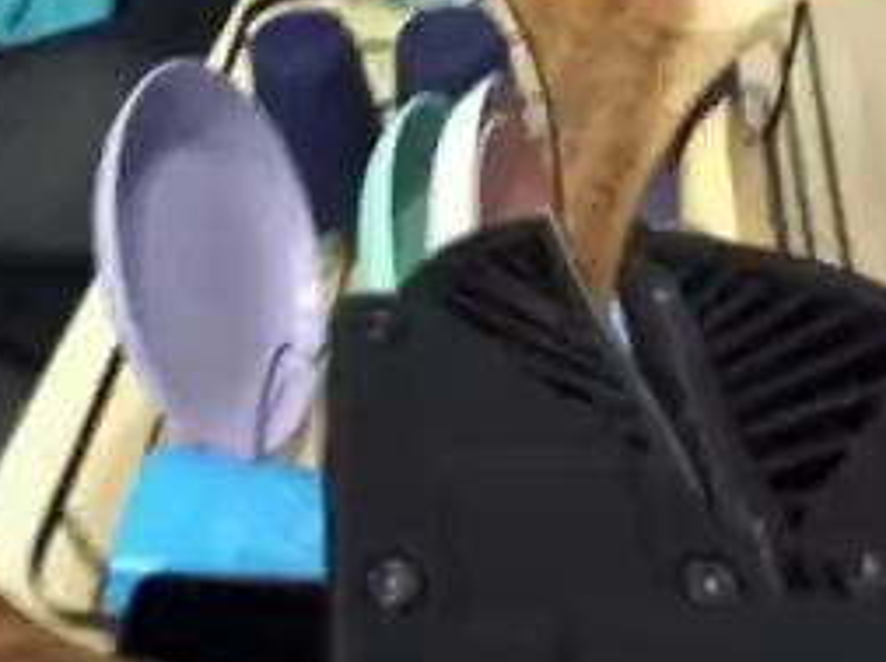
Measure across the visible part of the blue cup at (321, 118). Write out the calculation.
Actual size ≈ 4.8 cm
Edges: (284, 137), (369, 96)
Size in pixels = √((369 - 284)² + (137 - 96)²) = 94 px
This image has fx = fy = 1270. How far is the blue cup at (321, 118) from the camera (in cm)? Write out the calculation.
Depth = focal length · actual size / size in pixels = 1270 · 4.8 / 94 = 64.9 cm
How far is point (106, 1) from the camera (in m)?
2.03
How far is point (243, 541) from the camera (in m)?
0.46
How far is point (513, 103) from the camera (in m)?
0.54
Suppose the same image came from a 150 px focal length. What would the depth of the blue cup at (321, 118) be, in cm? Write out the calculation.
Depth = focal length · actual size / size in pixels = 150 · 4.8 / 94 = 7.7 cm
